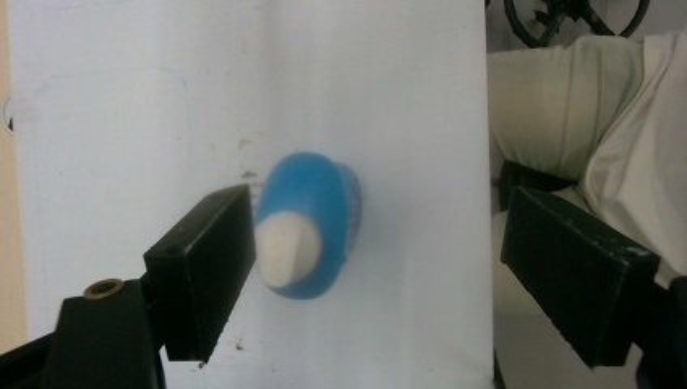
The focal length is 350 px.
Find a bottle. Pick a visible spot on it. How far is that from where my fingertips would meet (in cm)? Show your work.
Where the fingertips would meet: at (373, 218), depth ≈ 11.4 cm
Bottle: at (308, 222), depth ≈ 16.9 cm
Forward = object depth − fingertip depth = 16.9 − 11.4 = 5.5 cm
Right of the fingertips ≈ -2.6 cm
Down from the fingertips ≈ 0.6 cm
Straight-line distance = √(forward² + right² + down²) = √(5.5² + (-2.6)² + 0.6²) = 6.1 cm
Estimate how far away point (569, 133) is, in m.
0.454
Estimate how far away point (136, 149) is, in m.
0.369
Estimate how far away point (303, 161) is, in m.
0.201
